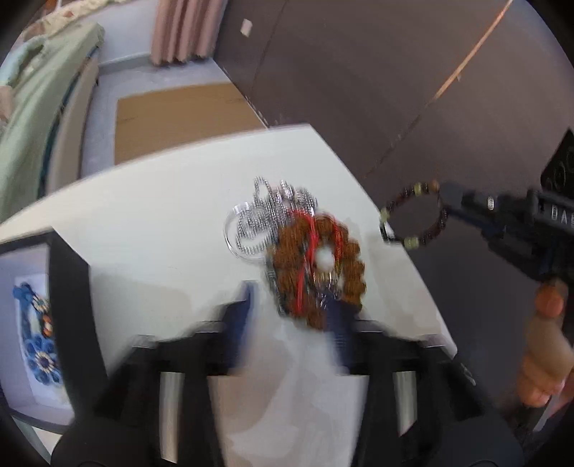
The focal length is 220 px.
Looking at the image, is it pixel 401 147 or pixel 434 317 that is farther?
pixel 401 147

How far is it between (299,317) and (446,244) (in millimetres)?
528

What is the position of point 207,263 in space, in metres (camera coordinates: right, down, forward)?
(-0.060, 0.024, 0.158)

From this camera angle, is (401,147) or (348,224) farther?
(401,147)

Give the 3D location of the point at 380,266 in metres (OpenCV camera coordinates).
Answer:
(0.096, 0.036, 0.210)

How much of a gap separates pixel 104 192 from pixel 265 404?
0.719 ft

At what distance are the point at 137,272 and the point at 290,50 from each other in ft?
3.042

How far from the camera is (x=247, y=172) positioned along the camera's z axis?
0.691 ft

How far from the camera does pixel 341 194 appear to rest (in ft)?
0.779

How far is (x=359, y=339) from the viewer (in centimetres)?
7.1

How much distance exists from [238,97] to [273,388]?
4.083 ft

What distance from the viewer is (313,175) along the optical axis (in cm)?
23.7

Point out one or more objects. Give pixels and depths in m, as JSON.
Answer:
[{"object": "white table", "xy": [150, 222], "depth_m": 0.154}]

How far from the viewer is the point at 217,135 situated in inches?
33.02

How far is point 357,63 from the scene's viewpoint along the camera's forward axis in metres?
0.495

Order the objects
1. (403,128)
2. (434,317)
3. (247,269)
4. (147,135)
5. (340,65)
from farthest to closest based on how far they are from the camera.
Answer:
1. (147,135)
2. (340,65)
3. (403,128)
4. (434,317)
5. (247,269)

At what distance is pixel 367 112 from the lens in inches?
21.63

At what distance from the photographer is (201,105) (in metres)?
0.904
